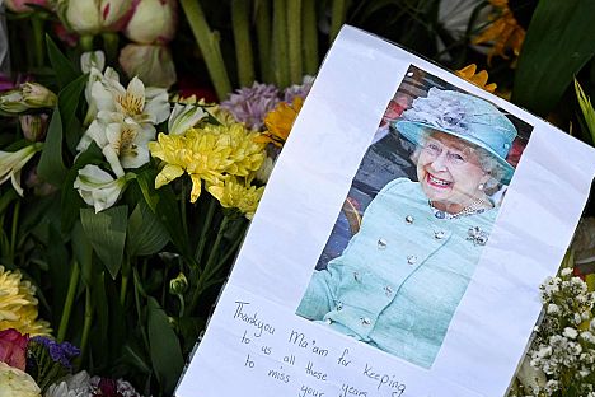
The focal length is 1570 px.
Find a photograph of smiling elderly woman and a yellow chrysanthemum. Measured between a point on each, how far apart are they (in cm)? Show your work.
Photograph of smiling elderly woman: pixel (421, 229), depth ≈ 113.1 cm
Yellow chrysanthemum: pixel (207, 155), depth ≈ 119.3 cm
Offset in the image plane ≈ 17.3 cm
Depth offset = 119.3 - 113.1 = 6.2 cm
Distance = √(offset in the image plane² + depth offset²) = √(17.3² + 6.2²) = 18.4 cm
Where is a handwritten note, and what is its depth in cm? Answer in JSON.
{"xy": [355, 372], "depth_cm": 112.1}
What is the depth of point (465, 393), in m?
1.113
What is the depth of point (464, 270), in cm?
112.5
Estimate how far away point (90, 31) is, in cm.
138.8
